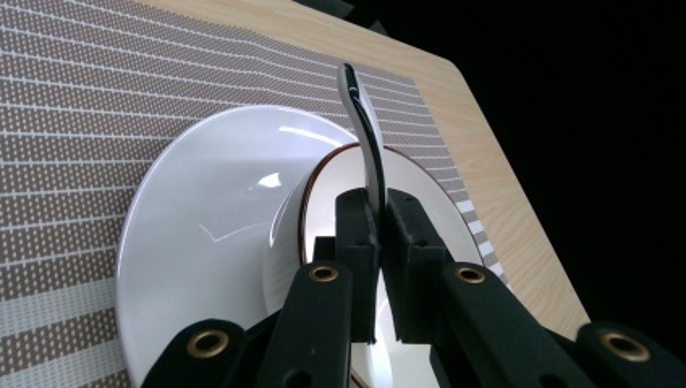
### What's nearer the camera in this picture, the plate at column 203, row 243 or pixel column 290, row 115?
plate at column 203, row 243

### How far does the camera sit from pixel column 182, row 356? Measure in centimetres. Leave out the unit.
5

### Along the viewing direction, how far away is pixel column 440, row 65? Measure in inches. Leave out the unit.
19

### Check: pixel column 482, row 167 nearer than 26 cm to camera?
no

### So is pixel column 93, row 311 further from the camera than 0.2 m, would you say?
no

